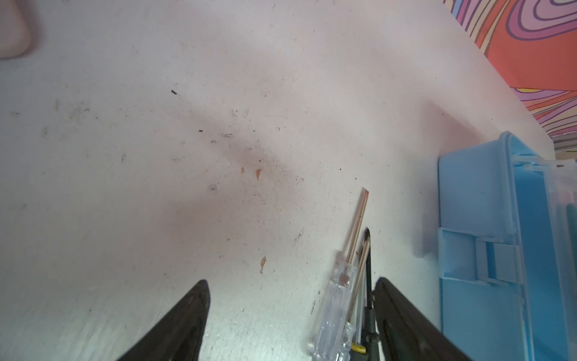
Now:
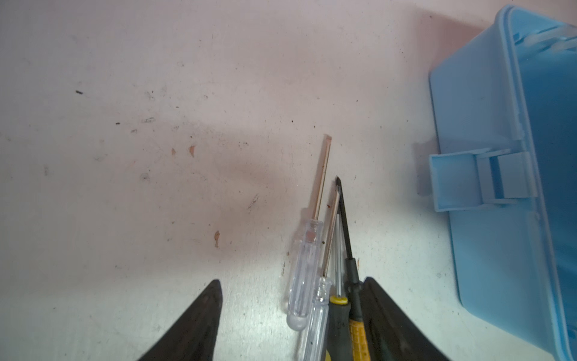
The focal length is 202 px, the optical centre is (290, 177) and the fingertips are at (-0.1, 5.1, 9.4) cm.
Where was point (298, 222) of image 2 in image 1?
[332, 263]
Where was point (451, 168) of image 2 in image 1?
[455, 242]
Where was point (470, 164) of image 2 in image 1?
[470, 243]
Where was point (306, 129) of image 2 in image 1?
[349, 179]
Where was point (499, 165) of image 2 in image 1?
[494, 250]
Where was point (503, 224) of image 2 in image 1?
[492, 301]
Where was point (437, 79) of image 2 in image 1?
[445, 165]
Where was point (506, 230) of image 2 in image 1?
[495, 307]
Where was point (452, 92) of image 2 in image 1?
[458, 180]
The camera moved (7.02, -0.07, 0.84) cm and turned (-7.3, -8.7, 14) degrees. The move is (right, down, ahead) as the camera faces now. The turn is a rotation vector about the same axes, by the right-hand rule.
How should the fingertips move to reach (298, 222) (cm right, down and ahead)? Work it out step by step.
Same point in image 1: (332, 263)
Lens distortion: small
Corrected for the turn = (332, 263) rotated by (7.3, 8.7, -14) degrees = (380, 221)
Parallax in x = 380 - 298 = 82 px
Pixels from centre = 380 - 290 = 90 px
Depth = (focal length * move right - pixels from centre * move ahead) / parallax = (202 * 7.02 - 90 * 0.84) / 82 = (1418.04 - 75.6) / 82 = 1342.44 / 82 = 16.4 cm
Right of the camera ≈ 0.7 cm
Down from the camera ≈ 3.4 cm
Offset = (right, down, depth) - fingertips = (0.7, 3.4, 16.4) - (-0.1, 5.1, 9.4) = (0.8, -1.7, 7.0) cm
Would the fingertips close on that exact spot? no
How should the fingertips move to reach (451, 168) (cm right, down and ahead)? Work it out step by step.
Same point in image 1: (455, 242)
Lens distortion: small
Corrected for the turn = (455, 242) rotated by (7.3, 8.7, -14) degrees = (519, 172)
Parallax in x = 519 - 451 = 68 px
Pixels from centre = 519 - 290 = 229 px
Depth = (focal length * move right - pixels from centre * move ahead) / parallax = (202 * 7.02 - 229 * 0.84) / 68 = (1418.04 - 192.36) / 68 = 1225.68 / 68 = 18.0 cm
Right of the camera = (x - centre x) * depth / focal length = (451 - 290) * 18.0 / 202 = 14.3 cm
Down from the camera = (y - centre y) * depth / focal length = (168 - 177) * 18.0 / 202 = -0.8 cm
Offset = (right, down, depth) - fingertips = (14.3, -0.8, 18.0) - (-0.1, 5.1, 9.4) = (14.4, -5.9, 8.6) cm
Would the fingertips close on that exact spot? no
